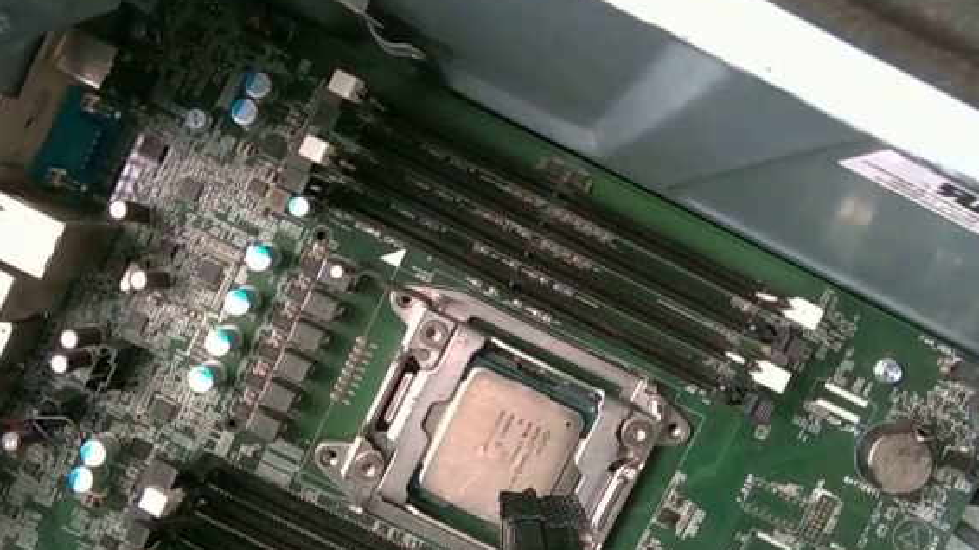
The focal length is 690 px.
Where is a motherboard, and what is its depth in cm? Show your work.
Pixel: (369, 312)
Endpoints: (38, 322), (905, 322)
Apparent size = 905 - 38 = 867 px
Physical size ≈ 27.3 cm
Depth = focal length × physical size / apparent size = 690 × 27.3 / 867 = 21.7 cm
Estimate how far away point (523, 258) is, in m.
0.211
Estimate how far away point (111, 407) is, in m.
0.215
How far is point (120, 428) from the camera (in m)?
0.215
